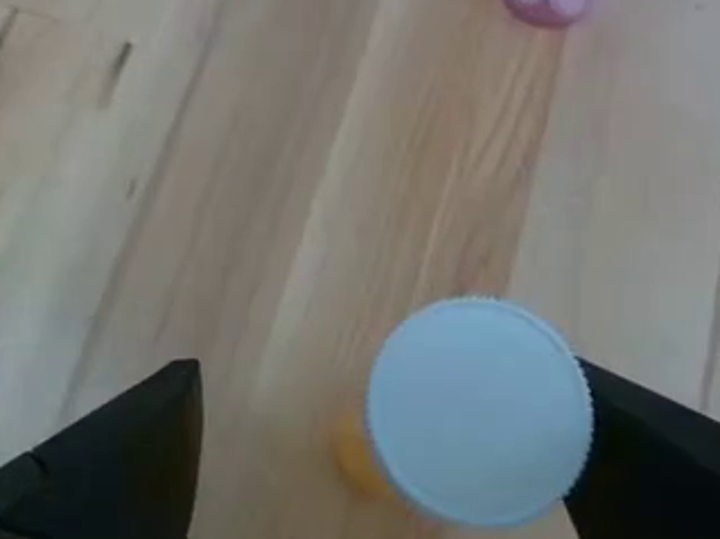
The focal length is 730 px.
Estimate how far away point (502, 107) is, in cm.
16.3
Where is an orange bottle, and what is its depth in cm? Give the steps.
Location: (475, 413)
Endpoints: (370, 369), (586, 455)
Span in pixels = √((586 − 370)² + (455 − 369)²) = 232 px
True span ≈ 2.6 cm
Depth = focal length × true span / span in pixels = 730 × 2.6 / 232 = 8.2 cm
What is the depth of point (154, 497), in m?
0.082
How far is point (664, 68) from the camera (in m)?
0.168
